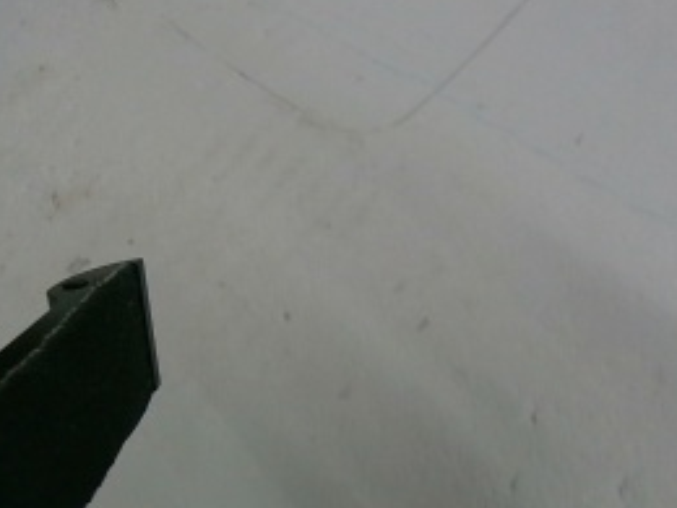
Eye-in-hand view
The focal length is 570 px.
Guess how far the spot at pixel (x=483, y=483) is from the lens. approx. 15 cm
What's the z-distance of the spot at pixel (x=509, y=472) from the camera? approx. 15 cm
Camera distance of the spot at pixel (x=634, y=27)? approx. 21 cm
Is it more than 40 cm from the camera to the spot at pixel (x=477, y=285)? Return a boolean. false
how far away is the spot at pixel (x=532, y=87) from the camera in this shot approx. 21 cm
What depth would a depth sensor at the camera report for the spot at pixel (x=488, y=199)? approx. 19 cm
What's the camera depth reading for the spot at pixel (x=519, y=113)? approx. 21 cm
